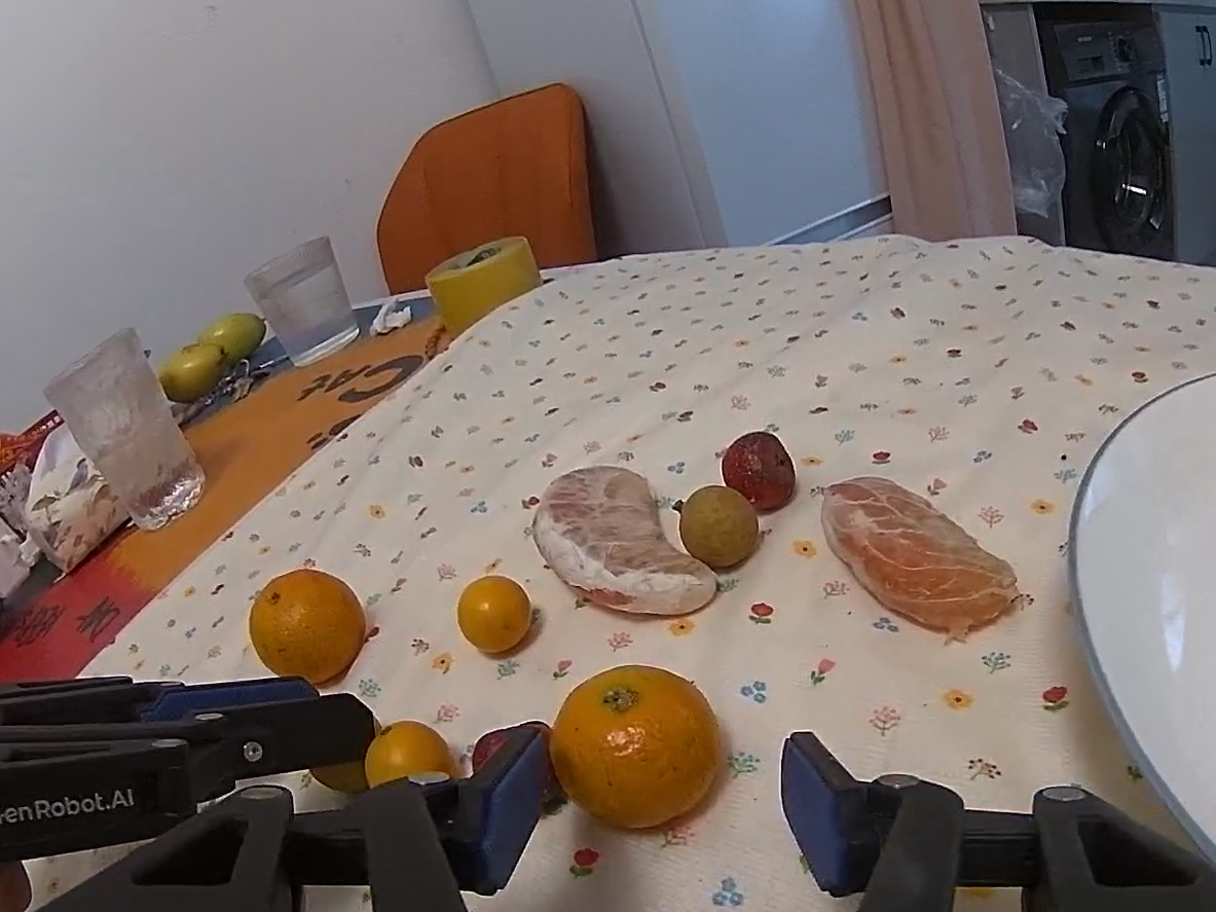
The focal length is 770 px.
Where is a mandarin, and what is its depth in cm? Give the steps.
Location: (637, 744)
Endpoints: (607, 669), (666, 825)
Size in the image = √((666 - 607)² + (825 - 669)²) = 167 px
Real size ≈ 3.9 cm
Depth = focal length × real size / size in the image = 770 × 3.9 / 167 = 18.0 cm
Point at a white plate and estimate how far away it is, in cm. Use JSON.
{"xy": [1187, 542], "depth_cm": 17.5}
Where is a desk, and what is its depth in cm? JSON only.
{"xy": [899, 336], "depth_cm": 34.1}
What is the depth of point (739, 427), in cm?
31.4
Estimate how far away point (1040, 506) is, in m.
0.226
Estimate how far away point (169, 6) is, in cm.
79.7
